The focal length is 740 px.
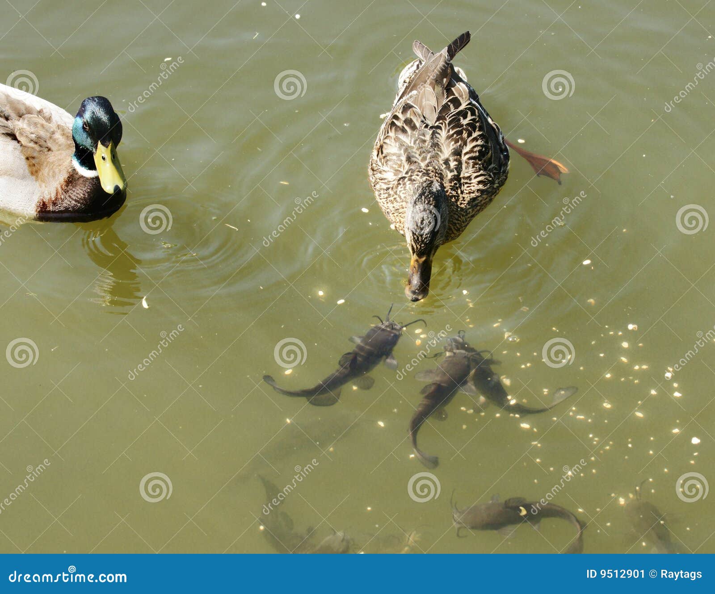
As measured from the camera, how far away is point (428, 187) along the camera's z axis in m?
6.25

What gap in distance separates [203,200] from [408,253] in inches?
82.8

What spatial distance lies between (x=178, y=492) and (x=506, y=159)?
13.7 ft

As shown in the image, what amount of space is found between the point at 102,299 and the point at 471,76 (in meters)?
4.49

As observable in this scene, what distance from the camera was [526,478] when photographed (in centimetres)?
591

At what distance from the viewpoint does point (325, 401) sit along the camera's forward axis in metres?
6.13

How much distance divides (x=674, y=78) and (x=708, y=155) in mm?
1051

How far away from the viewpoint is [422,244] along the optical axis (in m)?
5.96

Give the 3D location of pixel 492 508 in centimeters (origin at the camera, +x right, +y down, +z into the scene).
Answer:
(104, 162, 570)

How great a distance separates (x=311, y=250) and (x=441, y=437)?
214cm

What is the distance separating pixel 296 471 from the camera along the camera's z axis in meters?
5.94

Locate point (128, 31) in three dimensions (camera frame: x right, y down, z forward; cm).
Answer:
(-256, -296, 826)

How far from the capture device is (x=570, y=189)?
730 centimetres

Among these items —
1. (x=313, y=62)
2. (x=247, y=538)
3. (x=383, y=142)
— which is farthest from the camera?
(x=313, y=62)

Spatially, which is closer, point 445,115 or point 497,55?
point 445,115

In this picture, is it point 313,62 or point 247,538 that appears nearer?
point 247,538

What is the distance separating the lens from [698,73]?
316 inches

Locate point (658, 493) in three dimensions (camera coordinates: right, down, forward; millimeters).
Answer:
(2364, 1542, 5820)

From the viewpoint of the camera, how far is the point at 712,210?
23.6 feet

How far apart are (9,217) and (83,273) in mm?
995

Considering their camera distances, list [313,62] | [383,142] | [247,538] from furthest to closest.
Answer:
1. [313,62]
2. [383,142]
3. [247,538]

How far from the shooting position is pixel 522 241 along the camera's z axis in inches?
277
